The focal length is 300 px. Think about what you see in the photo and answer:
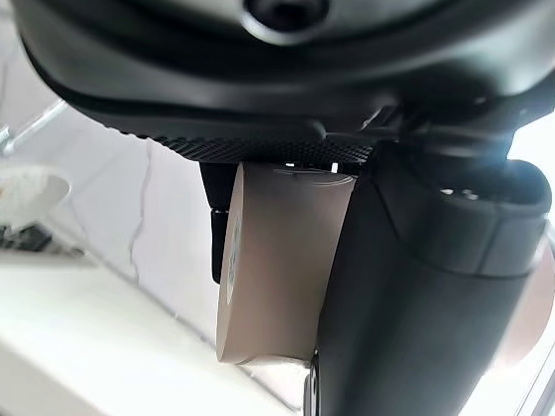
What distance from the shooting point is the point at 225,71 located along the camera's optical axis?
0.049 metres

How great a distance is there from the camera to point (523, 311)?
0.084m

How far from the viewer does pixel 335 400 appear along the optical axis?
0.238 ft

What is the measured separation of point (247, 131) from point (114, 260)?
2.553 ft

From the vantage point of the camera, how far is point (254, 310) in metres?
0.084

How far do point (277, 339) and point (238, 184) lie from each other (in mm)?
50

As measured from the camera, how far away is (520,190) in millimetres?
50

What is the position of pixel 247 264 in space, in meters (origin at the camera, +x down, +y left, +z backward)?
(0.016, 0.008, -0.085)

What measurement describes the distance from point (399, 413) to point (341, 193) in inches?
2.30

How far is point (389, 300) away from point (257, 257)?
39mm

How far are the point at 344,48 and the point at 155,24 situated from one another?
0.091 ft

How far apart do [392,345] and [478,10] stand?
5.9 cm

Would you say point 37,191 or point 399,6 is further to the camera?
point 37,191

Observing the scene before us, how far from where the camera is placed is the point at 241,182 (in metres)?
0.098

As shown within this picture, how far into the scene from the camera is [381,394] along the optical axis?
0.212 feet

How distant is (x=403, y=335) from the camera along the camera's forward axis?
5.9cm

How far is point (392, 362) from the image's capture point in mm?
61

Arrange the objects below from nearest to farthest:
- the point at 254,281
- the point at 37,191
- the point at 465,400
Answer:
the point at 465,400 → the point at 254,281 → the point at 37,191

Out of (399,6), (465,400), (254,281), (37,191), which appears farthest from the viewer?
(37,191)

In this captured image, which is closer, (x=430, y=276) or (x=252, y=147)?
(x=430, y=276)

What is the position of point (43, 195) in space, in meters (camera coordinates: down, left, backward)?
(-0.018, 0.351, -0.476)

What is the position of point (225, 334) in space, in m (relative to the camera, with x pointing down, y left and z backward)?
(0.038, 0.015, -0.088)

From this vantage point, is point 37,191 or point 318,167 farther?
point 37,191
